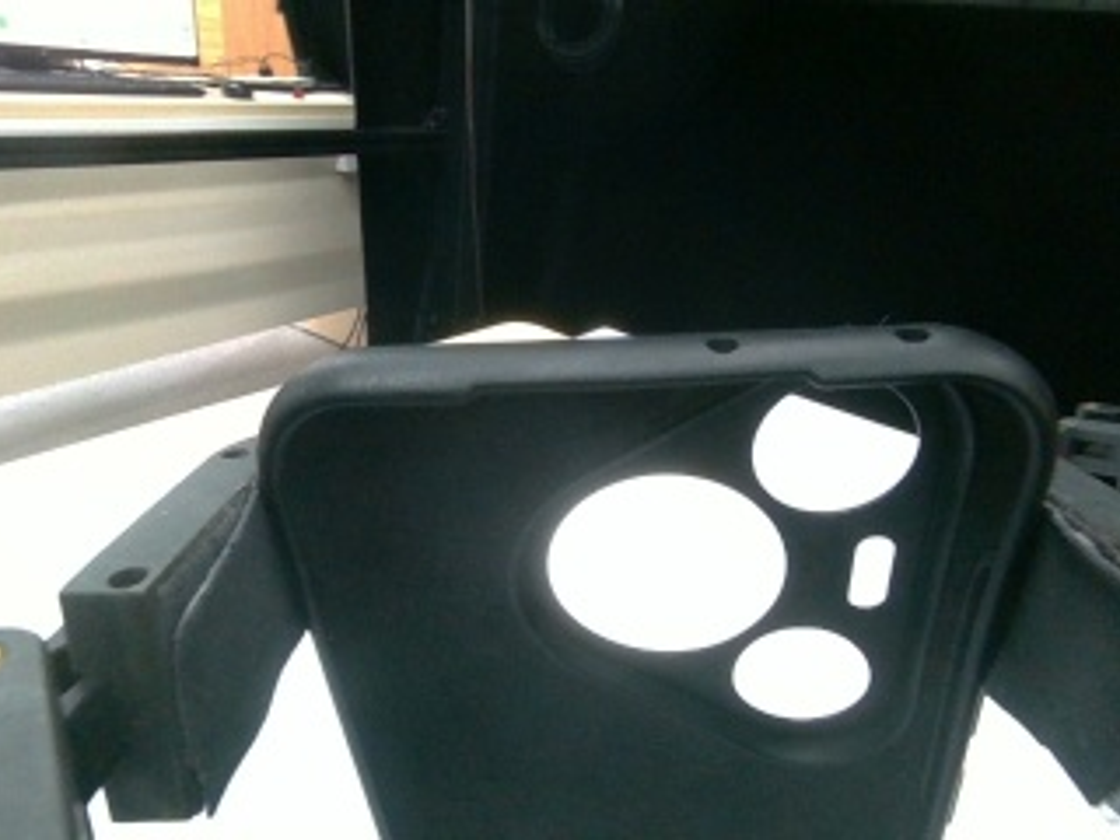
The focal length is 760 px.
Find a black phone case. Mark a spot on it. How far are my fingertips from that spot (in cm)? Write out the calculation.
Where the fingertips would meet: at (616, 463), depth ~ 11.2 cm
Black phone case: at (533, 729), depth ~ 9.0 cm
Ahead = object depth - fingertip depth = 9.0 - 11.2 = -2.2 cm
Right of the fingertips ~ -1.2 cm
Down from the fingertips ~ 3.1 cm
Distance = sqrt(ahead**2 + right**2 + down**2) = sqrt((-2.2)**2 + (-1.2)**2 + 3.1**2) = 4.0 cm
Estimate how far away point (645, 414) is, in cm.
7.6
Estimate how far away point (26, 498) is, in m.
0.383
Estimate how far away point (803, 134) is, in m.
1.196
